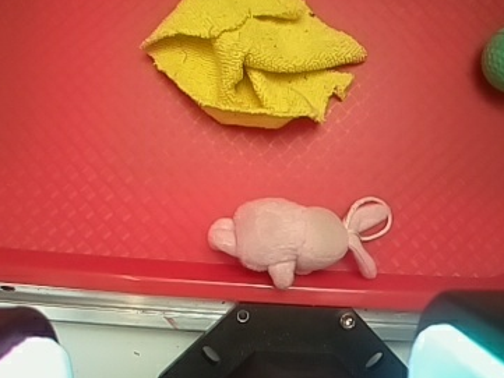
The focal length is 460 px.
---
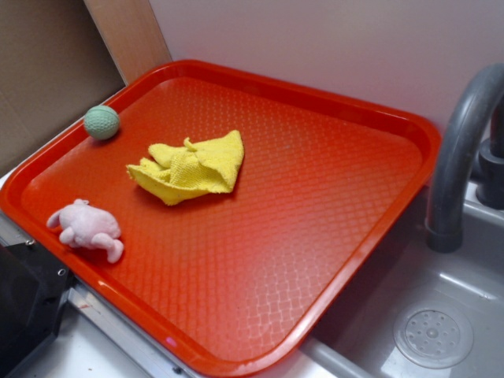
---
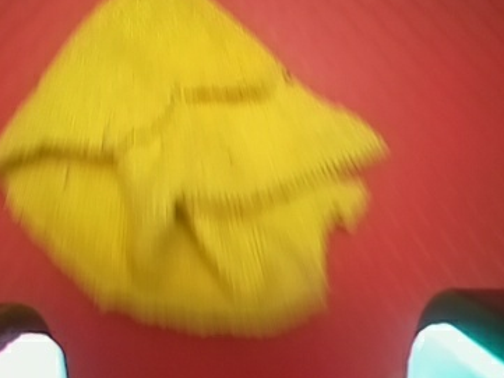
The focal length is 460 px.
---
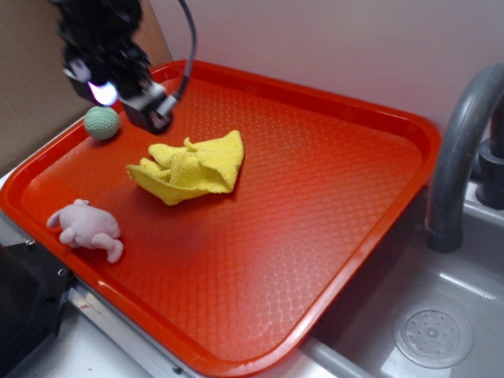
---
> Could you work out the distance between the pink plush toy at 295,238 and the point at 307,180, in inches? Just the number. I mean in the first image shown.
2
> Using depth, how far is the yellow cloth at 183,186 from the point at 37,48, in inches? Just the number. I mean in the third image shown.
3
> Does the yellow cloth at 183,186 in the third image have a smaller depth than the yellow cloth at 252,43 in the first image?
yes
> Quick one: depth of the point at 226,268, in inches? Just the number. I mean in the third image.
7
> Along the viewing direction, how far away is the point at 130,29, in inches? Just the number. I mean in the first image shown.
12
